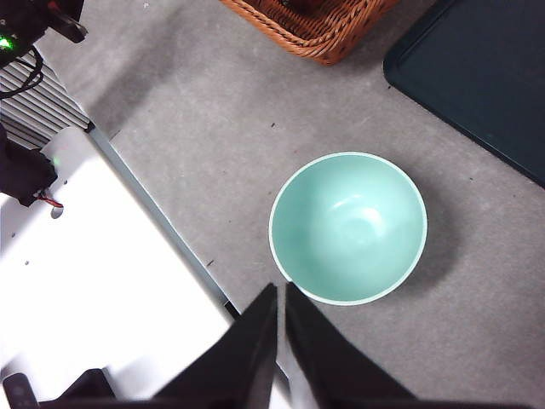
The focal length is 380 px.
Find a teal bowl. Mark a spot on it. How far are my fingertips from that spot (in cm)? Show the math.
Where the fingertips would meet: at (282, 295), depth: about 12.3 cm
Teal bowl: at (347, 227), depth: about 34.5 cm
Forward = object depth - fingertip depth = 34.5 - 12.3 = 22.2 cm
Right of the fingertips: about 6.0 cm
Down from the fingertips: about -0.8 cm
Distance = sqrt(forward^2 + right^2 + down^2) = sqrt(22.2^2 + 6.0^2 + (-0.8)^2) = 23.0 cm
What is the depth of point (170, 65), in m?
0.484
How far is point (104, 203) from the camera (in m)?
0.446
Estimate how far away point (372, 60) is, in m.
0.390
